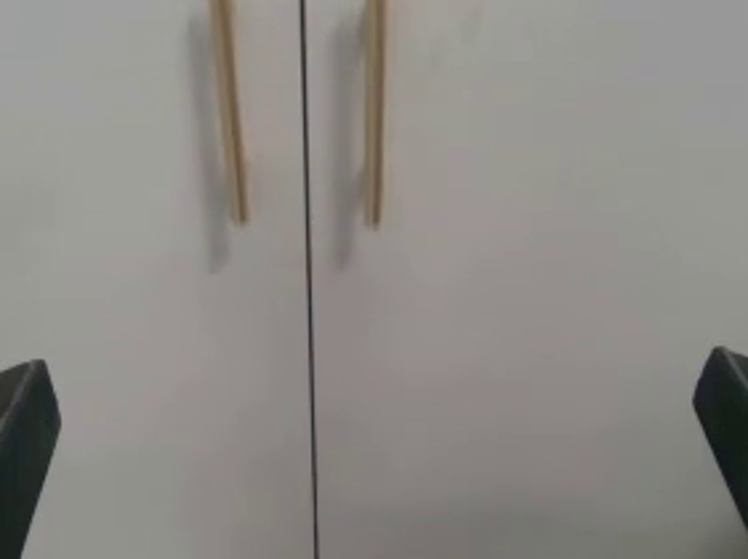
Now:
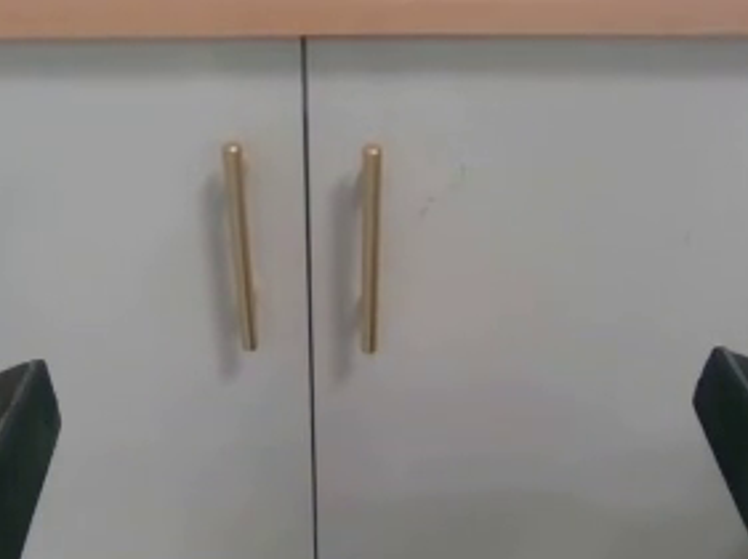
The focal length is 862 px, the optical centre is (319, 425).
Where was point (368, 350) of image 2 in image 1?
[372, 228]
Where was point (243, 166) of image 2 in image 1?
out of view
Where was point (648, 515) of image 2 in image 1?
[676, 435]
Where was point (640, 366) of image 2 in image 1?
[672, 253]
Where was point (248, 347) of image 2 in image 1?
[239, 225]
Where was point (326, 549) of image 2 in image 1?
[325, 475]
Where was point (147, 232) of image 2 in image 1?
[125, 85]
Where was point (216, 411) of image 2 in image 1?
[204, 307]
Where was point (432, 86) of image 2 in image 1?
out of view
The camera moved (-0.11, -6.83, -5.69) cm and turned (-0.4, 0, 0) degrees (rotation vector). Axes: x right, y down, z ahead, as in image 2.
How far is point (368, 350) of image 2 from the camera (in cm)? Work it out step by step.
Same point in image 1: (372, 228)
Lens distortion: small
Corrected for the turn = (372, 228) rotated by (0.4, 0, 0) degrees = (372, 222)
Shift in y = 222 − 350 = -128 px
Pixels from centre = 222 − 425 = -203 px
Depth = (focal length × move down − pixels from centre × move ahead) ÷ shift = (862 × (-6.83) − (-203) × (-5.69)) ÷ (-128) = (-5887.46 − 1155.07) ÷ (-128) = -7042.53 ÷ (-128) = 55.0 cm
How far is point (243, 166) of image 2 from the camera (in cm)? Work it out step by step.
Same point in image 1: out of view, so can't triangulate
Estimated depth ≈ 47.6 cm
